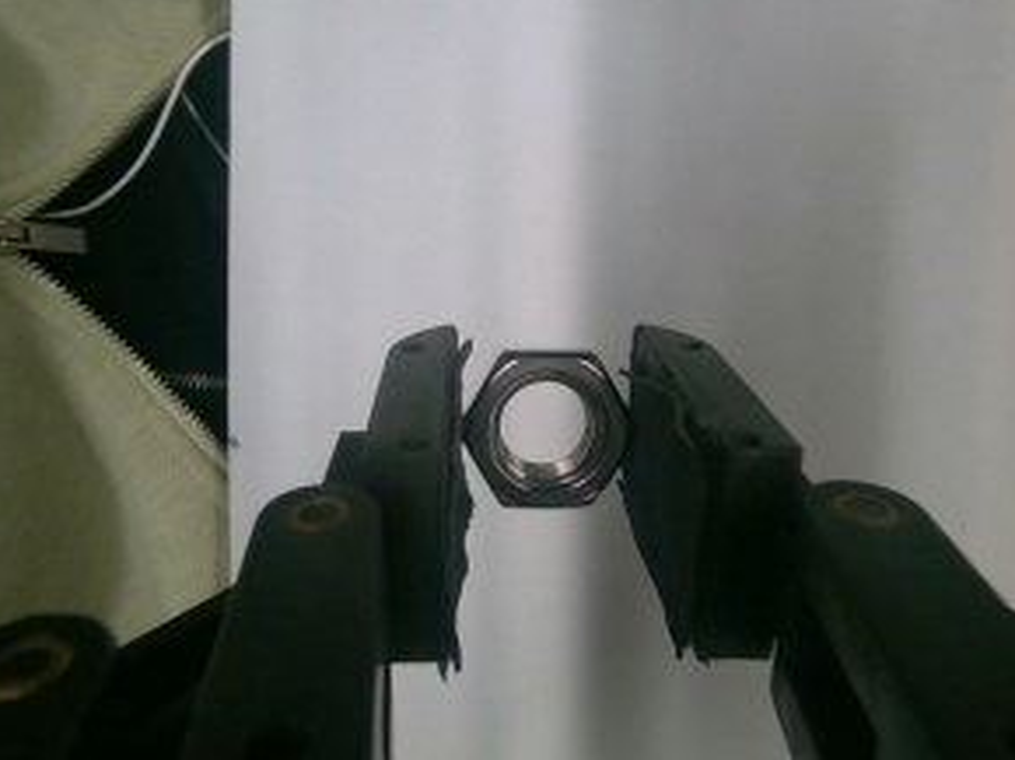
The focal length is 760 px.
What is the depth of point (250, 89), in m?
0.22
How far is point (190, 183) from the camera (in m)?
0.26
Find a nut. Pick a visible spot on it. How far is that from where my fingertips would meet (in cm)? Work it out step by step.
Where the fingertips would meet: pixel (538, 384), depth ≈ 11.2 cm
Nut: pixel (554, 485), depth ≈ 9.2 cm
Ahead = object depth - fingertip depth = 9.2 - 11.2 = -2.0 cm
Right of the fingertips ≈ 0.0 cm
Down from the fingertips ≈ 1.1 cm
Straight-line distance = sqrt(ahead^2 + right^2 + down^2) = sqrt((-2.0)^2 + 0.0^2 + 1.1^2) = 2.3 cm
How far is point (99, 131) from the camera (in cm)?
24.5
